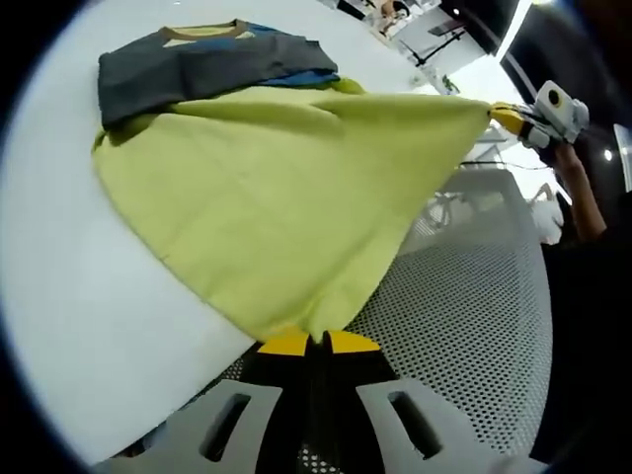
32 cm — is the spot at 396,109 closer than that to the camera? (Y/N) Y
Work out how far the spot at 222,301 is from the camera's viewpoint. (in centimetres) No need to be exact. 11 cm
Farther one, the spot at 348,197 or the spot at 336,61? the spot at 336,61
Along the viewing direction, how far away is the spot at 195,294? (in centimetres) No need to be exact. 10 cm
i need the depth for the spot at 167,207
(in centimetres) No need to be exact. 10 cm
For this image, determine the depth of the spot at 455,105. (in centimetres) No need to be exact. 16 cm
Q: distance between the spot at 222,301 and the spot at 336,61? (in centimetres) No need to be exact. 42 cm
